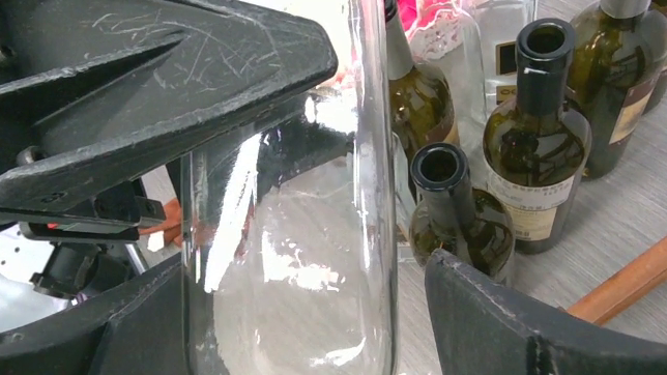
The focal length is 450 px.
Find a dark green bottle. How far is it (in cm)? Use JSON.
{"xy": [463, 225], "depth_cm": 28.4}
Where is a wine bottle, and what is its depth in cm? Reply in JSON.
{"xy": [532, 145], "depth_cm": 30.8}
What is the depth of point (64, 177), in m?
0.096
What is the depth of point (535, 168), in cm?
31.5
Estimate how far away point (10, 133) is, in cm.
10.3
